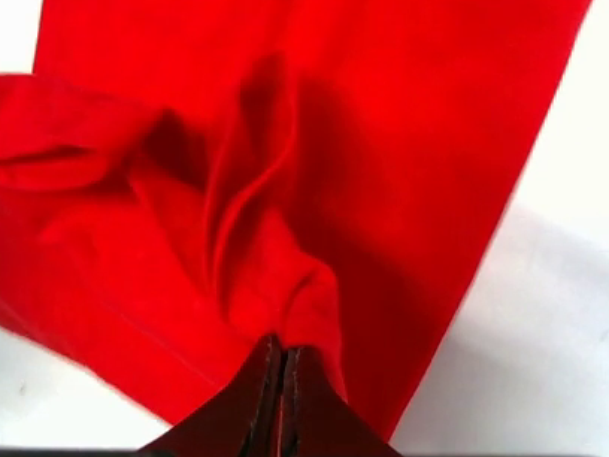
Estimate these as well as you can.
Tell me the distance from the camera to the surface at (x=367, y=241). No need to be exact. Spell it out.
Twenty-three centimetres
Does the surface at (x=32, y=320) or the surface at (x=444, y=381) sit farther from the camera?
The surface at (x=32, y=320)
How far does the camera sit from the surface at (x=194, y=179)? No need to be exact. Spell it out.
Twenty-four centimetres
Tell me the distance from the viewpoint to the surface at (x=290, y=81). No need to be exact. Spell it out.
Twenty-three centimetres
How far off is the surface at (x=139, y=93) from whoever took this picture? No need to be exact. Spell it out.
Twenty-six centimetres
